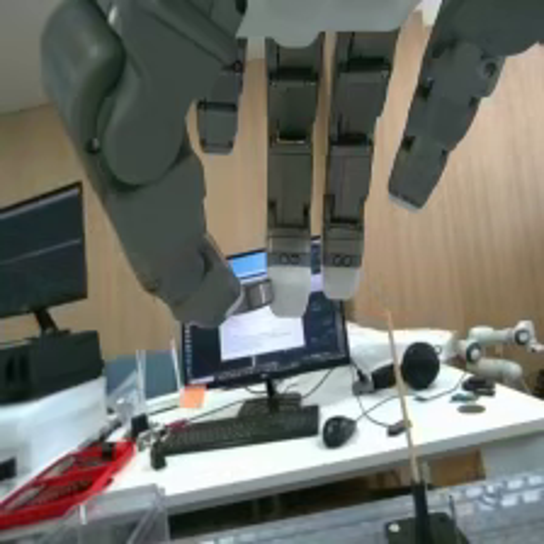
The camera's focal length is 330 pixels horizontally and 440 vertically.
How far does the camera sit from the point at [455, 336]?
It's 116cm away.
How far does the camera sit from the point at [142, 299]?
It's 269cm away.
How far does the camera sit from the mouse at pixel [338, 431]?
It's 73cm away.
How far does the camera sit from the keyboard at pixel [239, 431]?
It's 87cm away.
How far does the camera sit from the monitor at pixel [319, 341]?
It's 102cm away.
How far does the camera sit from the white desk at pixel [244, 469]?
It's 70cm away.
